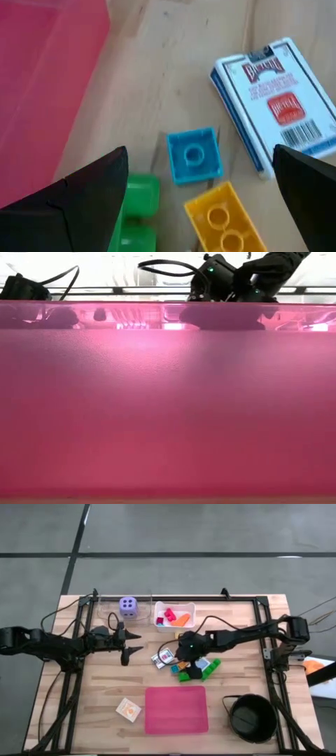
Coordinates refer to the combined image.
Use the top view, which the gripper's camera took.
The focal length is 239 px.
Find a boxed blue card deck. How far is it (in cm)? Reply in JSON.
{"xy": [283, 106], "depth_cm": 16.4}
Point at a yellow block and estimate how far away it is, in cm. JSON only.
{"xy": [223, 219], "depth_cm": 13.9}
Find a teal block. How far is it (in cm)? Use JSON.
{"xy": [194, 157], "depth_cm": 15.2}
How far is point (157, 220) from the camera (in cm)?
16.0
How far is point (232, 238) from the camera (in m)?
0.135
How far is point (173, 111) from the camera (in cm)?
18.7
